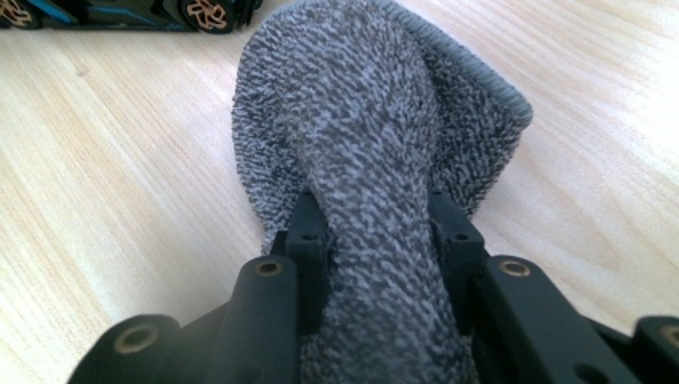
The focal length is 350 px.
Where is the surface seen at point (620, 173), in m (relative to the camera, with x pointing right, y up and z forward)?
(0.105, 0.007, 0.129)

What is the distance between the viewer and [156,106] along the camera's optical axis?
0.14 metres

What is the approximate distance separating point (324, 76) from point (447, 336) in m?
0.06

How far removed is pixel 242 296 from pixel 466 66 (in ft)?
0.25

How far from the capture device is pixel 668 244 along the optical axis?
0.389 ft

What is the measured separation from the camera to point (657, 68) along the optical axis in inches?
5.81

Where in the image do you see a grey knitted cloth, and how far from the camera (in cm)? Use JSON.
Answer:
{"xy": [369, 103], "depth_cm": 8.0}

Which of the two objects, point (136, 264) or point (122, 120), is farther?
point (122, 120)

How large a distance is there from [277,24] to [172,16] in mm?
91

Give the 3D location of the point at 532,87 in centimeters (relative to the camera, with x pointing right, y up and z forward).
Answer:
(8.1, 4.4, 14.5)

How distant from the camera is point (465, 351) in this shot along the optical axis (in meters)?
0.07

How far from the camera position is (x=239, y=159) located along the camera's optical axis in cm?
10.1

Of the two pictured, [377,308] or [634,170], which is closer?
[377,308]

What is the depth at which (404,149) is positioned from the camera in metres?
0.08

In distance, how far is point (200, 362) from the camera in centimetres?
5.6

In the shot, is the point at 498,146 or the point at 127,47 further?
the point at 127,47

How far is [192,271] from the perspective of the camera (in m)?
0.12

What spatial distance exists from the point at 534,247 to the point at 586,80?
8.0 cm
